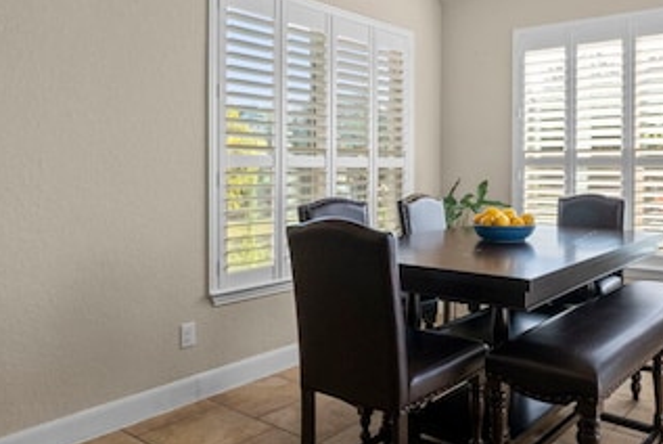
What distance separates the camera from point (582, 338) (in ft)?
6.71

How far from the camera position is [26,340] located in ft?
9.54

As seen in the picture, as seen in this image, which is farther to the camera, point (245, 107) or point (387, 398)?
point (245, 107)

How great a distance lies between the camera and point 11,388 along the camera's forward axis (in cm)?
289

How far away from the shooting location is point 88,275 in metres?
3.06

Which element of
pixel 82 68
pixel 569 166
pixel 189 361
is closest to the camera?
pixel 82 68

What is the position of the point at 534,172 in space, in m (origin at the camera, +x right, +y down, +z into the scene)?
(1.57, -0.38, 4.38)

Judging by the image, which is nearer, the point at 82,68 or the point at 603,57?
the point at 82,68

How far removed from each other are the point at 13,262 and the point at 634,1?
3900 millimetres

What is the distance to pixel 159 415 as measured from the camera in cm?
334

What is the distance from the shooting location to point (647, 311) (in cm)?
233

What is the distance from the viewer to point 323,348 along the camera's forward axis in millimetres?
2065

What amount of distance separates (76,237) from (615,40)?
11.5 ft

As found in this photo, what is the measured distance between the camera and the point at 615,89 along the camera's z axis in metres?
3.85

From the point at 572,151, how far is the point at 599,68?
638mm

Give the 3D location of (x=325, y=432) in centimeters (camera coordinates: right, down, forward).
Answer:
(0, 99, 302)

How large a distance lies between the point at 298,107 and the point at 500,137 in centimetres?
175

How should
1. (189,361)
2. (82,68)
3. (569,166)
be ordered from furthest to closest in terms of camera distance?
(569,166) > (189,361) > (82,68)

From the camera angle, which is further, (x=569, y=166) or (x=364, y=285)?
(x=569, y=166)

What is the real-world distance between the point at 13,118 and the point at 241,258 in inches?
52.8

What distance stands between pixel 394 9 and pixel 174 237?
2361 millimetres

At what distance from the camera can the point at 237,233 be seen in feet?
11.7

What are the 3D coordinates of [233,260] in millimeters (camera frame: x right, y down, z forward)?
(-523, 202, 3575)
